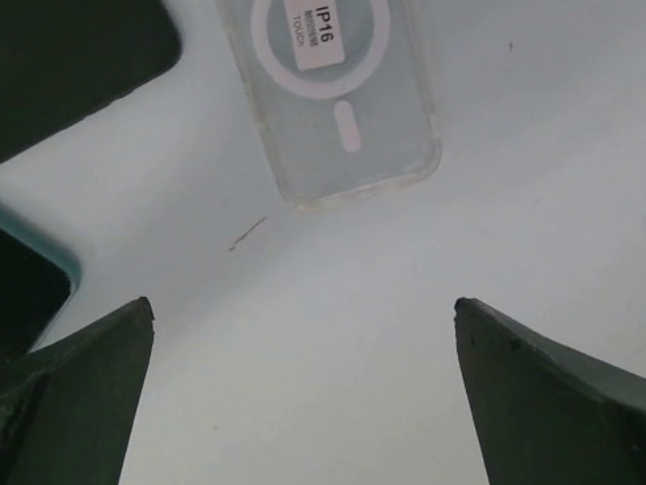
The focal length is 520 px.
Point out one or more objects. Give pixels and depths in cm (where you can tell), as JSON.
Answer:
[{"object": "black phone", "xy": [25, 54], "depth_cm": 21.7}, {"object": "clear phone case", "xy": [336, 60]}]

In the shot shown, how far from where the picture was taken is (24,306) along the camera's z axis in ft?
0.853

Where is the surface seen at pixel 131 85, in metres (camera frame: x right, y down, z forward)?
(-0.084, -0.069, 0.224)

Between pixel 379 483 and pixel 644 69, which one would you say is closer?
pixel 644 69

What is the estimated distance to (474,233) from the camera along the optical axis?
0.838 feet

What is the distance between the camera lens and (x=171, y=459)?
308mm

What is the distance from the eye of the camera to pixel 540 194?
9.78 inches

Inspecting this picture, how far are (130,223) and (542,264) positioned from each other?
0.206 metres

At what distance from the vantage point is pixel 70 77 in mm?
221

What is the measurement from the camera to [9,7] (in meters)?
0.209

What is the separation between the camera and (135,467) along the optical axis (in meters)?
0.311

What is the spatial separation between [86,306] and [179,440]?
0.099 meters

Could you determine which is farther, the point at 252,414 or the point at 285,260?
the point at 252,414

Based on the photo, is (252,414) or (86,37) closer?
(86,37)

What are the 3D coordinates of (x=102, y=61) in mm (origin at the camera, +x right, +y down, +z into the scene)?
(-95, -77, 219)

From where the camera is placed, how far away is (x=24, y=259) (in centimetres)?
24.9

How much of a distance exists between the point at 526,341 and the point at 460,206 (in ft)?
0.489

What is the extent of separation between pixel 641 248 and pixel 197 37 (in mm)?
233
